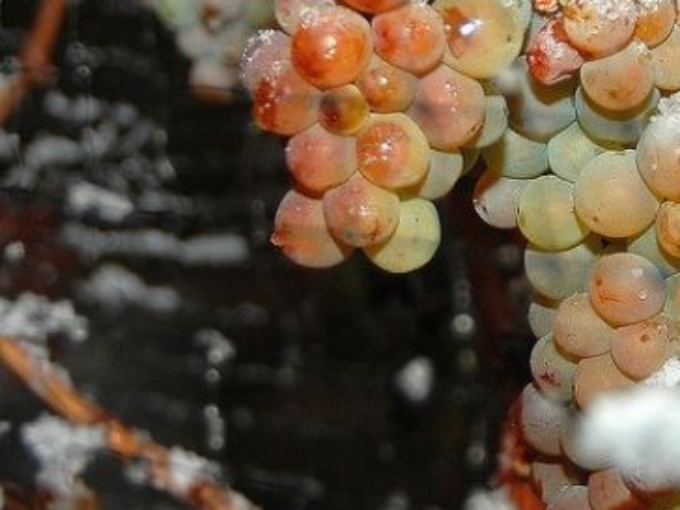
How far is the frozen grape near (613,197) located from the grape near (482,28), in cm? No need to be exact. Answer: Best guess: 4 centimetres.
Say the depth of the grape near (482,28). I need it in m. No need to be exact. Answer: The camera is 0.31 metres from the grape near (482,28).
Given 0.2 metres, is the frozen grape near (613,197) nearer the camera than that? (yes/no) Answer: No.
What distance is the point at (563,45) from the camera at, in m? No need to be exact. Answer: Somewhere near 0.31 metres.
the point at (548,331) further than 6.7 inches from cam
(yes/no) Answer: Yes.
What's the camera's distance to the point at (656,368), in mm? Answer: It's about 324 millimetres away.
